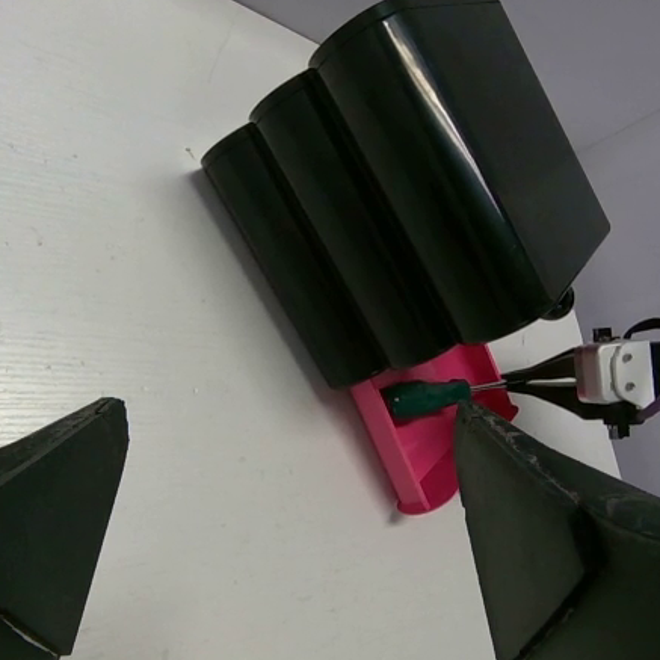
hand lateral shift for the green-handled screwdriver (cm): 8 right
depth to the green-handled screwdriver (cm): 46
